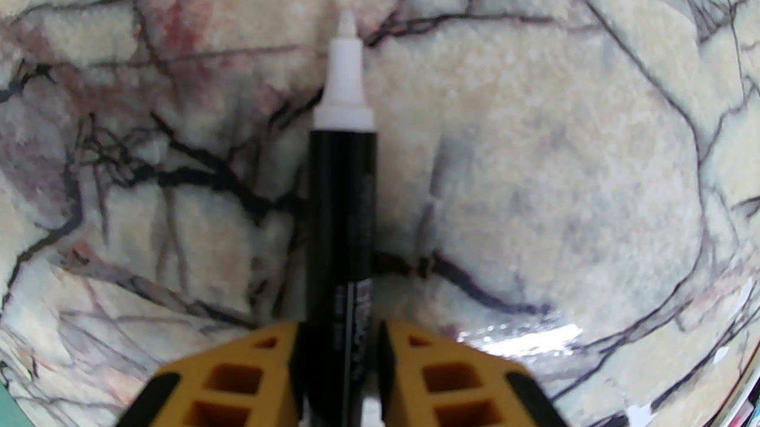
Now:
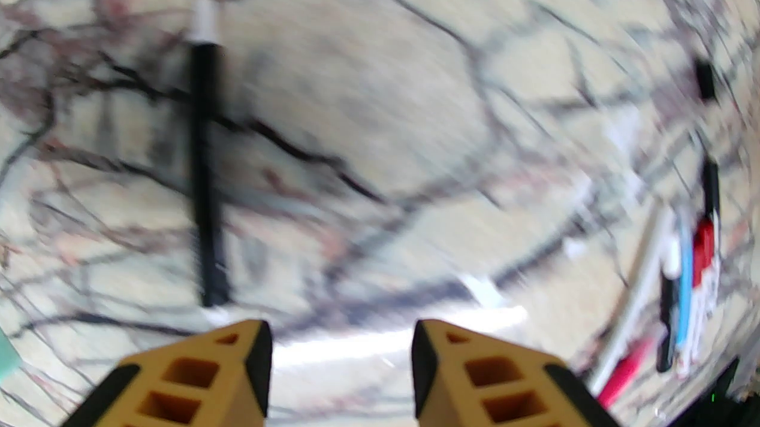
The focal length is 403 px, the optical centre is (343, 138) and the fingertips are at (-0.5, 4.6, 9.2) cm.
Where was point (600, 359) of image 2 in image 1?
out of view
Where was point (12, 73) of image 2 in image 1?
[14, 129]
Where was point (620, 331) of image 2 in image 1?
[724, 422]
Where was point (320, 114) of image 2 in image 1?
[534, 245]
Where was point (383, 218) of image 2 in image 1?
[579, 368]
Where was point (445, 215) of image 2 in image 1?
[635, 351]
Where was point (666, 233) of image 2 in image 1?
out of view
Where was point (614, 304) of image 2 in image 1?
[727, 395]
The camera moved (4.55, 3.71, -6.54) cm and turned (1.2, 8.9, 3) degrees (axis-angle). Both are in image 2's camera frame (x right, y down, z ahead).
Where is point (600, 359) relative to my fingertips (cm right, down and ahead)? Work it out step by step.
Match in image 1: out of view, so can't triangulate
Depth ≈ 17.5 cm
Right of the camera ≈ 15.9 cm
Down from the camera ≈ 13.7 cm
From the fingertips = (right, down, depth) − fingertips = (15.9, 13.7, 17.5) − (-0.5, 4.6, 9.2) = (16.4, 9.1, 8.3) cm
Would closing now pinch that exact spot? no
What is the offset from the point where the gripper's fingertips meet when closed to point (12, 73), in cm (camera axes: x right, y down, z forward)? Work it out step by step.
Match in image 1: (14, 129)
Lens distortion: too large to triangulate
Depth ≈ 14.3 cm
Right of the camera ≈ -16.6 cm
Down from the camera ≈ -3.2 cm
From the fingertips = (right, down, depth) − fingertips = (-16.6, -3.2, 14.3) − (-0.5, 4.6, 9.2) = (-16.1, -7.8, 5.1) cm
Would closing now pinch that exact spot? no
